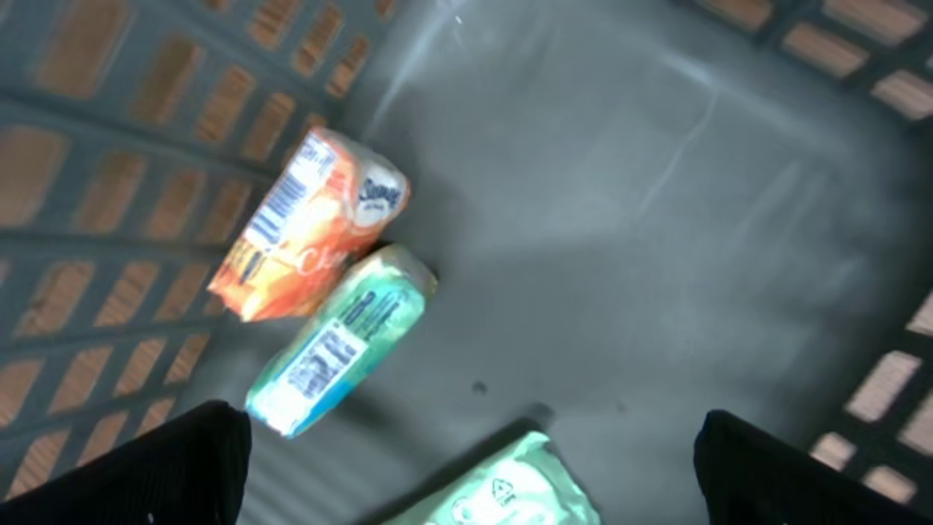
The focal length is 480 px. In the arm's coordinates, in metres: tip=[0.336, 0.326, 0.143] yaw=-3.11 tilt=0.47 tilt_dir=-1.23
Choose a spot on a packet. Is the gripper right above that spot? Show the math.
Packet: pixel (338, 194)
Going straight down, the gripper lands at: (505, 337)
Gap right in the image ≈ -0.056 m
Gap up in the image ≈ 0.057 m
Image right, in the arm's axes = (cos(yaw), sin(yaw)) = (cos(-3.11), sin(-3.11)) = (-1.000, -0.032)
Image up, in the arm's axes = (-sin(yaw), cos(yaw)) = (0.032, -1.000)
Move = gap right × image right + gap up × image up = -0.056 × (-1.000, -0.032) + 0.057 × (0.032, -1.000) = (0.058, -0.055) m
New position = tip + move = (0.336, 0.326) + (0.058, -0.055) = (0.394, 0.271) m
Distance to move = √(0.058² + (-0.055)²) = 0.080 m
Lined up (within 0.02 m)? 0.080 ≥ 0.02, so no
